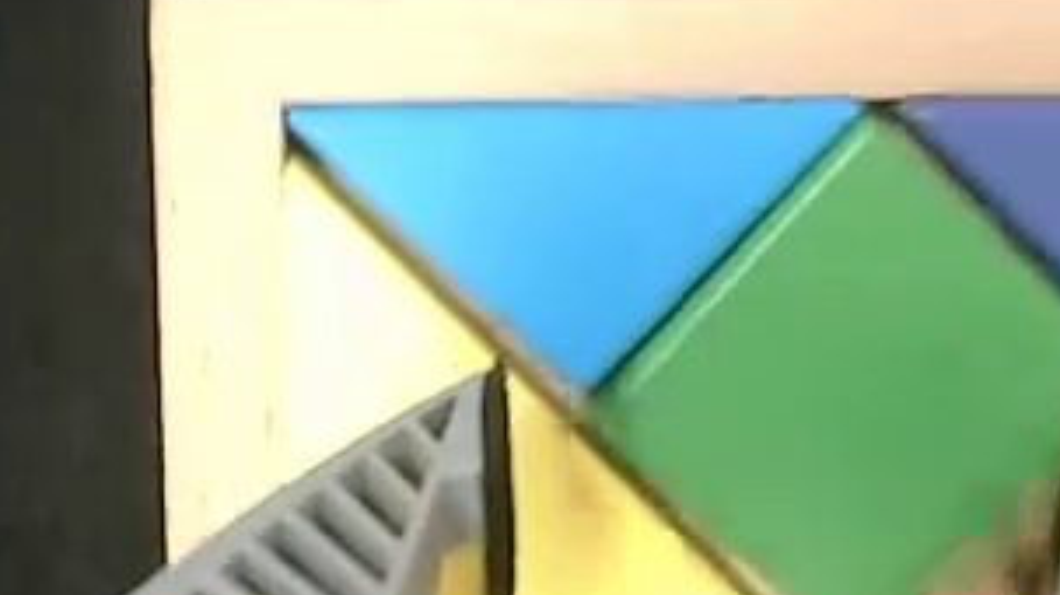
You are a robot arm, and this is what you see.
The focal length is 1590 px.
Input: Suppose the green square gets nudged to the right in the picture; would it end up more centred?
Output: No.
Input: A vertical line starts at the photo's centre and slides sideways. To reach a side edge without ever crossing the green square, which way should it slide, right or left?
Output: Left.
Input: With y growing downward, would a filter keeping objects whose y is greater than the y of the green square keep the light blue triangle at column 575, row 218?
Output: No.
